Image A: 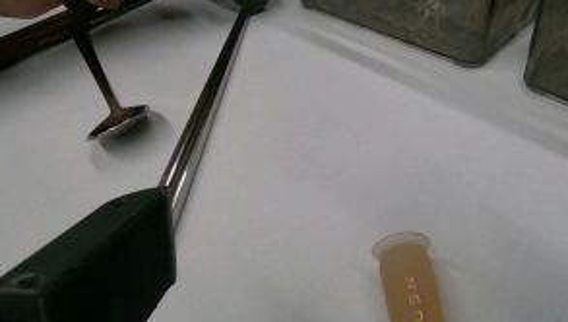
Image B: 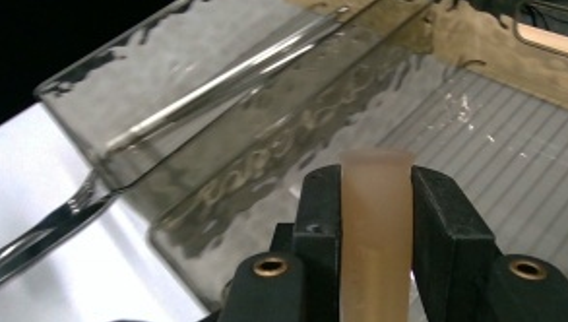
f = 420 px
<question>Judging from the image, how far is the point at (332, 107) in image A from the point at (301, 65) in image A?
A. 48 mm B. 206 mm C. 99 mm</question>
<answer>A. 48 mm</answer>
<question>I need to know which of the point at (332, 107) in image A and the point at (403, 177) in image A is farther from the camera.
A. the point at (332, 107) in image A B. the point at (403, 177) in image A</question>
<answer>A. the point at (332, 107) in image A</answer>
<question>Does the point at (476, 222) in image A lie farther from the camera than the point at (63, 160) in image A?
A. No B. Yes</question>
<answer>A. No</answer>
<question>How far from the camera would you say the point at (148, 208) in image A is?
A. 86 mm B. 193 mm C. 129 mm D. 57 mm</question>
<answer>A. 86 mm</answer>
